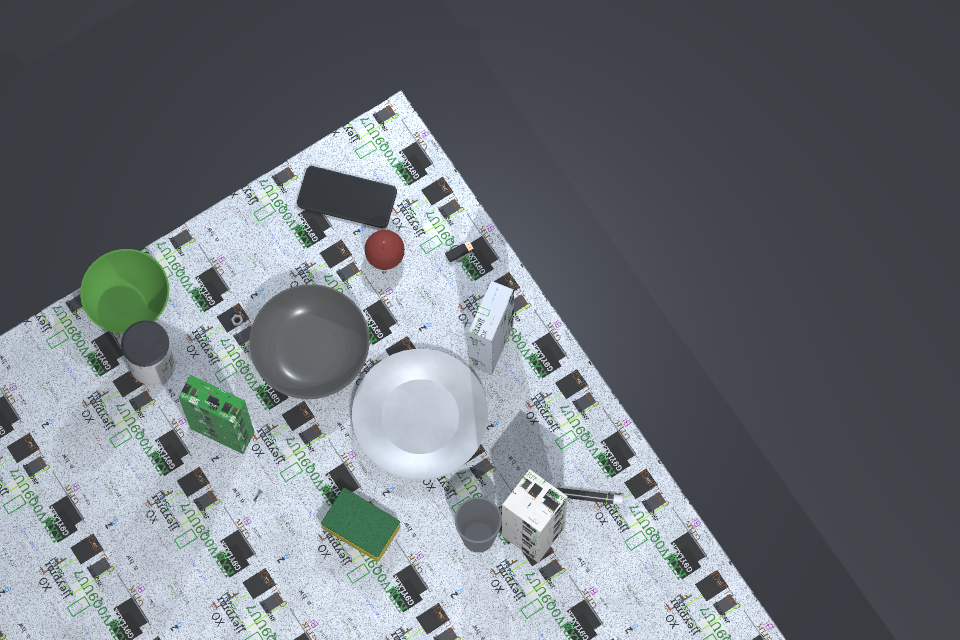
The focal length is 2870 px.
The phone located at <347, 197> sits 4.57 metres from the camera.
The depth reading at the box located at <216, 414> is 4.29 metres.
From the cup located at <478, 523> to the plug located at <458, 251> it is 0.44 metres.
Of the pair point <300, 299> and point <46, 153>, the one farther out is point <46, 153>.
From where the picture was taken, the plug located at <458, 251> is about 4.55 metres away.
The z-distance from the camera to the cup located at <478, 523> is 4.42 metres.
